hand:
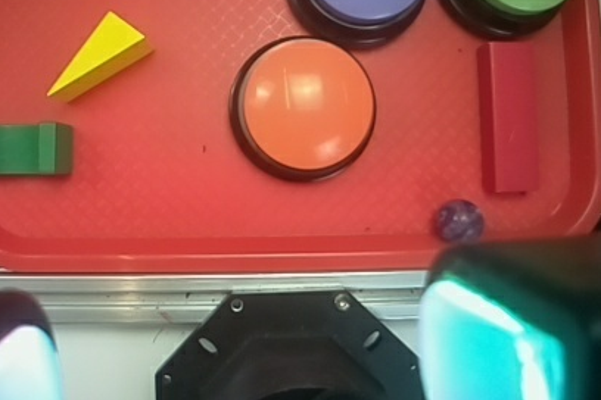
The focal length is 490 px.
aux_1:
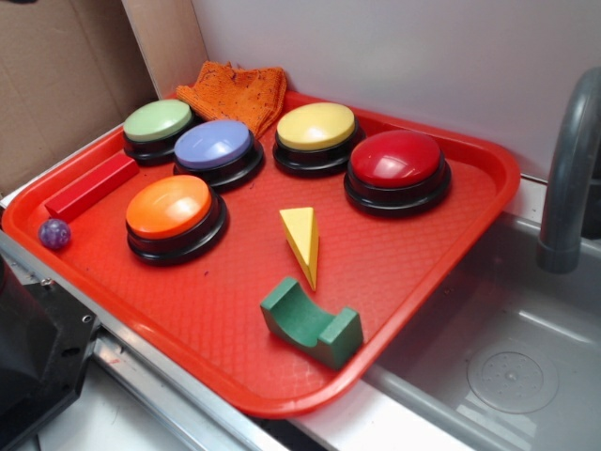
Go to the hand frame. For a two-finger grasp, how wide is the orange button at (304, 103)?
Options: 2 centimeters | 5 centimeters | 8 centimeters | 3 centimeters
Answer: 8 centimeters
